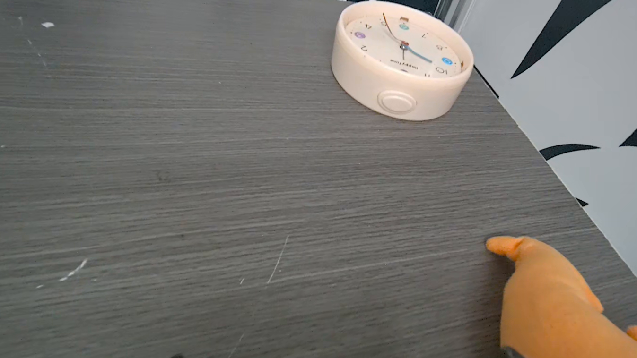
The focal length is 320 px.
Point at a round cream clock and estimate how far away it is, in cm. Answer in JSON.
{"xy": [401, 61], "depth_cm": 27.1}
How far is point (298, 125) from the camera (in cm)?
24.4
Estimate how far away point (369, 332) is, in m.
0.158
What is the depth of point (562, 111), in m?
0.337
